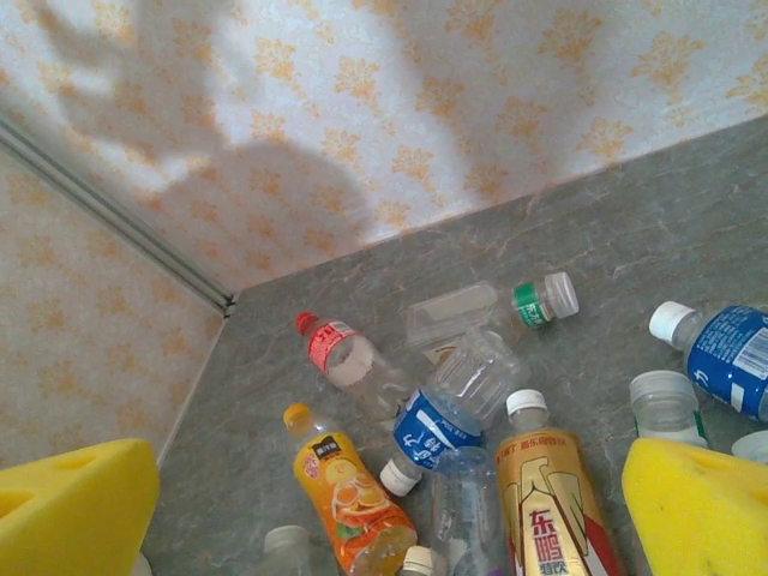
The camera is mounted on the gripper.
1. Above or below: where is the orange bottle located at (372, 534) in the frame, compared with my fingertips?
Below.
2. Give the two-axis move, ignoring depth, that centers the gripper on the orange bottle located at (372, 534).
Left: 1.3 centimetres, down: 25.6 centimetres.
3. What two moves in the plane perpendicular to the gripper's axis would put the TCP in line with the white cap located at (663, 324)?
Right: 20.0 centimetres, down: 10.4 centimetres.
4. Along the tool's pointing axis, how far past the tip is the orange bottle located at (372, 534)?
16.8 centimetres.
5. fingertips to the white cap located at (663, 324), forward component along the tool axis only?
22.5 centimetres.
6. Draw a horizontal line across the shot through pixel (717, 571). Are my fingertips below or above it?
Above.
